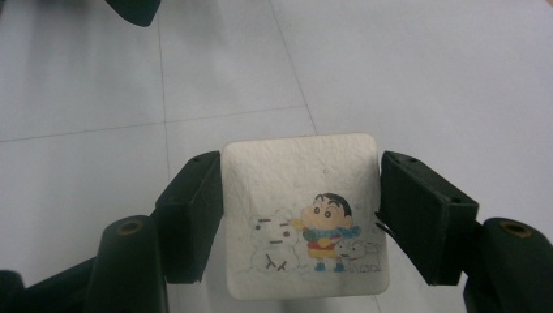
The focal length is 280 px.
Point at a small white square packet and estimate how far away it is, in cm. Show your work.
Position in the image: (305, 240)
Endpoints: (225, 221), (373, 213)
Size in pixels = sqrt((373 - 225)**2 + (221 - 213)**2) = 148 px
Actual size ~ 4.5 cm
Distance from the camera = focal length * actual size / size in pixels = 280 * 4.5 / 148 = 8.5 cm
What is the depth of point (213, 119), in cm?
17.9
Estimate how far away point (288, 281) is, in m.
0.085
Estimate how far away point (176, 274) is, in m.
0.067
